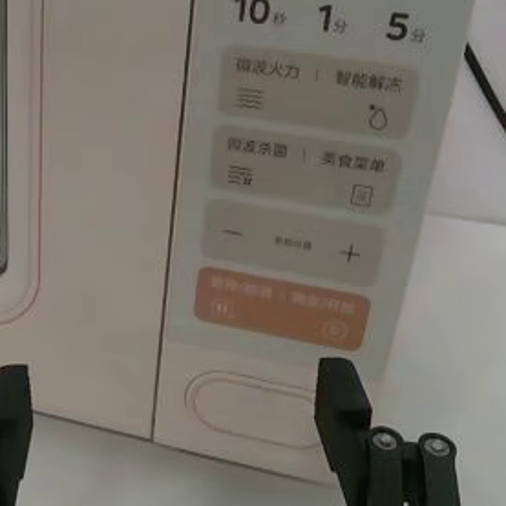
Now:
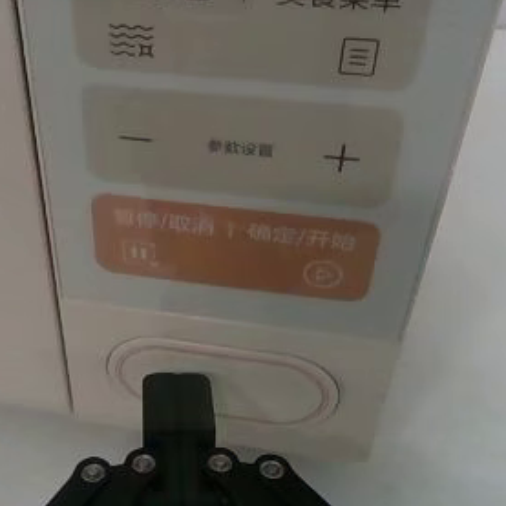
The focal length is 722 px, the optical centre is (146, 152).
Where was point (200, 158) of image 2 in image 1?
[268, 247]
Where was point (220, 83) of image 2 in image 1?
[285, 203]
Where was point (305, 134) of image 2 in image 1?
[330, 237]
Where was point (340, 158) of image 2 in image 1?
[349, 253]
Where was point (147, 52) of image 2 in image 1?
[248, 182]
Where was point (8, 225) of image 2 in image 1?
[141, 284]
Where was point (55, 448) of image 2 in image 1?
[131, 469]
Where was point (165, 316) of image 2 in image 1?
[231, 357]
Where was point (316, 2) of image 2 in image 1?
[341, 164]
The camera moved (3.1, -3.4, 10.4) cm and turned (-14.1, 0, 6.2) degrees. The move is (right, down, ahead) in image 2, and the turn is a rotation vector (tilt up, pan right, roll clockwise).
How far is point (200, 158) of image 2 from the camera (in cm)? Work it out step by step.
Match in image 1: (268, 247)
Lens distortion: small
Without the rotation = (268, 247) rotated by (14.1, 0, -6.2) degrees = (268, 55)
Disparity in y = 55 − 158 = -103 px
Pixels from centre = 55 − 152 = -97 px
Depth = (focal length × move down − pixels from centre × move ahead) ÷ disparity = (722 × (-3.4) − (-97) × 10.4) ÷ (-103) = (-2454.8 − (-1008.8)) ÷ (-103) = -1446 ÷ (-103) = 14.0 cm
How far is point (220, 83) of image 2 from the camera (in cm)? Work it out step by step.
Match in image 1: (285, 203)
Lens distortion: small
Without the rotation = (285, 203) rotated by (14.1, 0, -6.2) degrees = (282, 9)
Disparity in y = 9 − 83 = -74 px
Pixels from centre = 9 − 152 = -143 px
Depth = (focal length × move down − pixels from centre × move ahead) ÷ disparity = (722 × (-3.4) − (-143) × 10.4) ÷ (-74) = (-2454.8 − (-1487.2)) ÷ (-74) = -967.6 ÷ (-74) = 13.1 cm
